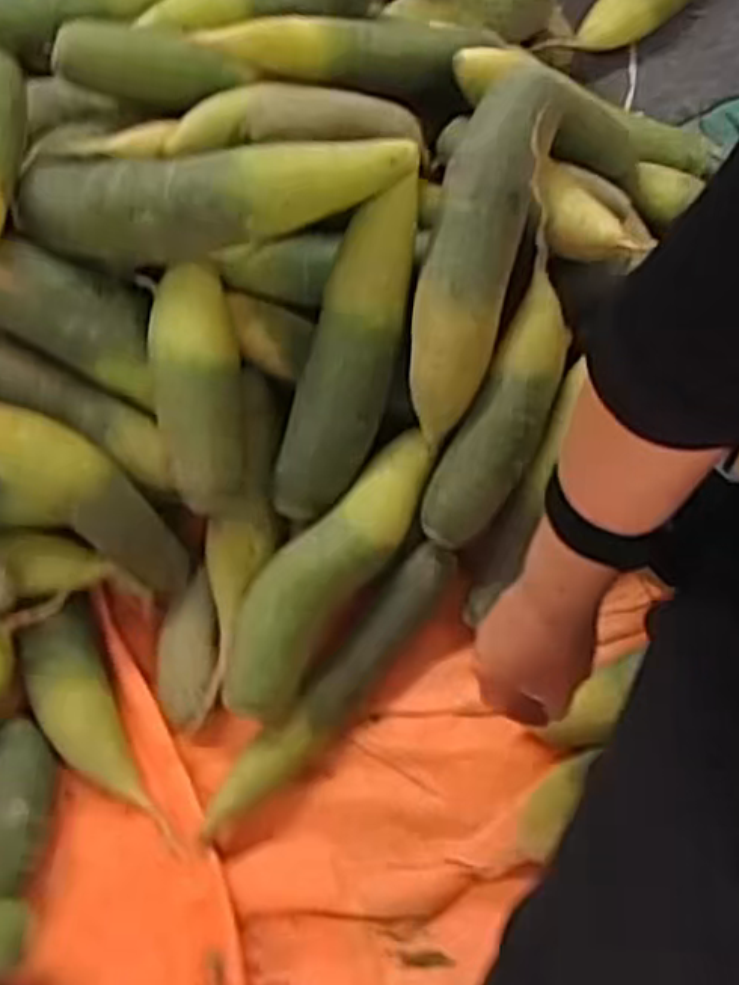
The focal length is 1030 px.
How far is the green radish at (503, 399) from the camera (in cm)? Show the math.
Edge pixels: (559, 299), (434, 546)
True span ~ 20.2 cm
Apparent span = sqrt((559 - 434)**2 + (546 - 299)**2) = 277 px
Distance from the camera = focal length * true span / apparent span = 1030 * 20.2 / 277 = 75.1 cm
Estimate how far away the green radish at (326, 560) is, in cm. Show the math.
Edge pixels: (420, 434), (225, 709)
True span ~ 24.6 cm
Apparent span = sqrt((420 - 225)**2 + (709 - 434)**2) = 337 px
Distance from the camera = focal length * true span / apparent span = 1030 * 24.6 / 337 = 75.2 cm
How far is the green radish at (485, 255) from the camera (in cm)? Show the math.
Edge pixels: (534, 61), (423, 435)
True span ~ 27.3 cm
Apparent span = sqrt((534 - 423)**2 + (435 - 61)**2) = 390 px
Distance from the camera = focal length * true span / apparent span = 1030 * 27.3 / 390 = 72.1 cm
